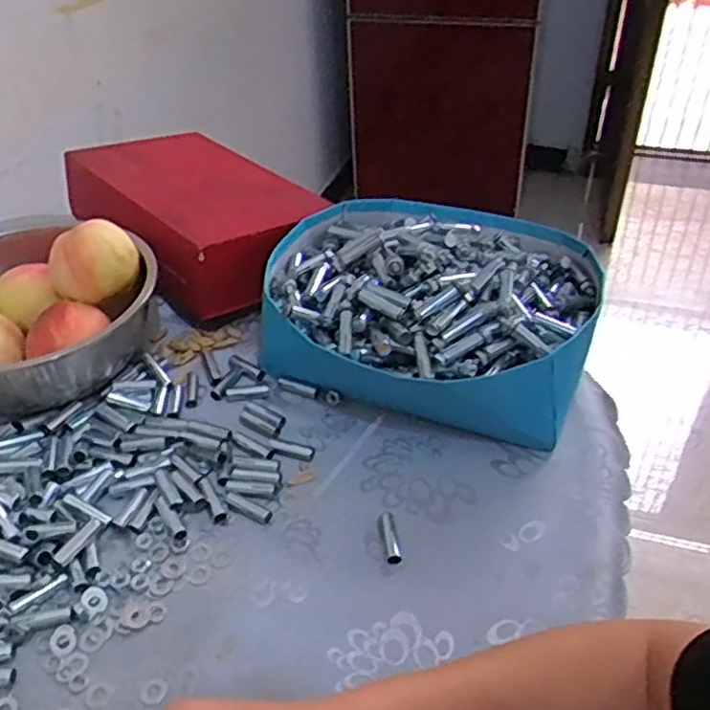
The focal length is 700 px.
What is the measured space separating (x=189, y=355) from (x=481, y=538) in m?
0.337

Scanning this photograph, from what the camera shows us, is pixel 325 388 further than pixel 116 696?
Yes

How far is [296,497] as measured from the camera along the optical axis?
0.560 metres

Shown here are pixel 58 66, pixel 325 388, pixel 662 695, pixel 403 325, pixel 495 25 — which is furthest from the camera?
pixel 495 25

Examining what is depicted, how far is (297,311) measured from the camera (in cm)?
58.8

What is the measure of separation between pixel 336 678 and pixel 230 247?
39.9 cm

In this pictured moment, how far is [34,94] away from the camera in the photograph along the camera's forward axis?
44.24 inches

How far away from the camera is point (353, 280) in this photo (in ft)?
2.006

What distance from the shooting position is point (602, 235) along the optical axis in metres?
2.773

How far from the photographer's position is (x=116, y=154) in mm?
841

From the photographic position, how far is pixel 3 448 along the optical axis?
22.81 inches

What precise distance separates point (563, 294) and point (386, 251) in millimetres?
167

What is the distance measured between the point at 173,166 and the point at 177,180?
0.143ft

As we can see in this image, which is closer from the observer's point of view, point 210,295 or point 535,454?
point 535,454

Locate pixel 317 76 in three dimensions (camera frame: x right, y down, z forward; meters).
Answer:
(-0.117, -0.864, 2.184)

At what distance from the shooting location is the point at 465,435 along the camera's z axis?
1.971ft

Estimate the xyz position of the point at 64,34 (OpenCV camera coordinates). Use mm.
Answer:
(-474, -522, 1150)

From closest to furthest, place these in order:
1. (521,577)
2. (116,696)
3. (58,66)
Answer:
(116,696) < (521,577) < (58,66)

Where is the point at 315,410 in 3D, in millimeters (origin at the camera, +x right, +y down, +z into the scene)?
(-36, 50, 639)

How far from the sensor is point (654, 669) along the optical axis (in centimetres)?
38.6

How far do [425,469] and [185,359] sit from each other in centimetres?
26.8

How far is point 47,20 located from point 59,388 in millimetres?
785

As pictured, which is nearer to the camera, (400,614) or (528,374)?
(400,614)
